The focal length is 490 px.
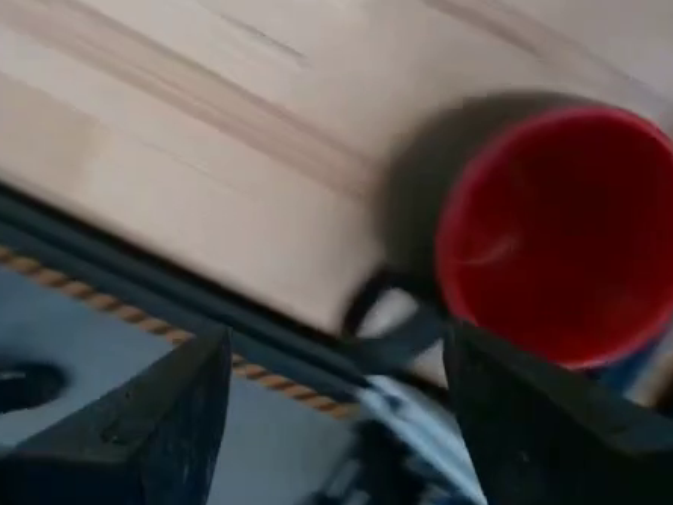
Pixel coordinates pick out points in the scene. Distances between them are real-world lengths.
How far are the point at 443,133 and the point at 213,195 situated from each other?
124 millimetres

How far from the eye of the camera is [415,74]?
25.2cm

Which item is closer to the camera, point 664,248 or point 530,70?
point 664,248

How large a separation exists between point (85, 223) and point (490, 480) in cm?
23.7

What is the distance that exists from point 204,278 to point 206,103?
3.65 inches

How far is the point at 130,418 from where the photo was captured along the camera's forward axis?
0.060 m

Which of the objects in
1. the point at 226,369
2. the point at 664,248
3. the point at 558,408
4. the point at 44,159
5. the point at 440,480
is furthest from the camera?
the point at 440,480

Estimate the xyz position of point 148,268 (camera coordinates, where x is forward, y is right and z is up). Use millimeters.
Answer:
(256, -101, -8)

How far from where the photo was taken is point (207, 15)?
0.772ft

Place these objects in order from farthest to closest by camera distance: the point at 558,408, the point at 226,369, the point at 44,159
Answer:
the point at 44,159, the point at 226,369, the point at 558,408

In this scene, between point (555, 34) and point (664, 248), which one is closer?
point (664, 248)

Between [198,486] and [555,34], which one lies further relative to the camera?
[555,34]

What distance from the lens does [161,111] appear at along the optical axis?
0.798 feet

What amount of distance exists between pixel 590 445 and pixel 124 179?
242 mm

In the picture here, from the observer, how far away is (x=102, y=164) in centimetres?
24.6

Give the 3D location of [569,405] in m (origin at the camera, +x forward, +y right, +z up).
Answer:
(0.070, 0.032, -0.021)

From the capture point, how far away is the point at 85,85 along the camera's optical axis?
0.776 feet

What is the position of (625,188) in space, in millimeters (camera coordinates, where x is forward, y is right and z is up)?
(187, 104, 23)

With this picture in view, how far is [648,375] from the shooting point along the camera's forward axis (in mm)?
288

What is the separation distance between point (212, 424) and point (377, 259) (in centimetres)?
19.5

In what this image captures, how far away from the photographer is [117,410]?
0.203 feet

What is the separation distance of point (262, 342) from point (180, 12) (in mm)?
175

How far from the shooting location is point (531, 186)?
25.8 cm
